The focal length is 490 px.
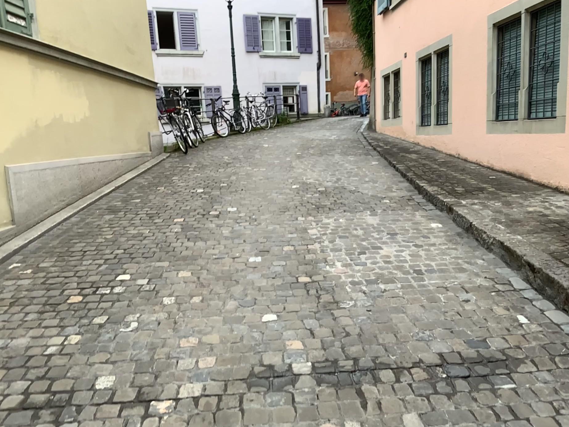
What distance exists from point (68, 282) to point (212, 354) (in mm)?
1473

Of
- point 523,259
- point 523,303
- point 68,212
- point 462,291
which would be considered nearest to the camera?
point 523,303

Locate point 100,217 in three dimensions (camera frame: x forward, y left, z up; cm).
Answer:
(486, 181, -4)

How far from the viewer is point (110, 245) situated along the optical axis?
13.5 ft

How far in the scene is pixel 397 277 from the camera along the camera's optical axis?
3296 millimetres

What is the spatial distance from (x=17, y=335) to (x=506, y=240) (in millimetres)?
3184

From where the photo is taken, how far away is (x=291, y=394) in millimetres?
2159

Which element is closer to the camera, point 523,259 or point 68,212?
point 523,259

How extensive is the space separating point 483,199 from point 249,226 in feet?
7.56

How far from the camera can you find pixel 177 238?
13.9ft

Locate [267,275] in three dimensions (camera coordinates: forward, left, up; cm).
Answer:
(342, 11, -43)

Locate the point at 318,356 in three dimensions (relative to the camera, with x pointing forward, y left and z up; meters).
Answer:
(2.43, -0.17, -0.71)

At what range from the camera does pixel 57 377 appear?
7.61 ft

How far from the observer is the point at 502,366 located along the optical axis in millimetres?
2302

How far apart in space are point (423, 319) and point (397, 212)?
7.20 ft

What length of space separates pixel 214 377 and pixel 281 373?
314 millimetres

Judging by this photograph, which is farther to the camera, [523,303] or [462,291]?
[462,291]

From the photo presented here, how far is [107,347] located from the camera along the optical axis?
2564 millimetres

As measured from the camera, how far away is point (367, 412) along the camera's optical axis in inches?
79.8

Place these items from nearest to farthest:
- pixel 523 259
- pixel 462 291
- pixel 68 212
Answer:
pixel 462 291 < pixel 523 259 < pixel 68 212

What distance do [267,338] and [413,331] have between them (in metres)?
0.78

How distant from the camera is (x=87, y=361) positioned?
244 cm

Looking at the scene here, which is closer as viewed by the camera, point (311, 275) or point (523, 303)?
point (523, 303)
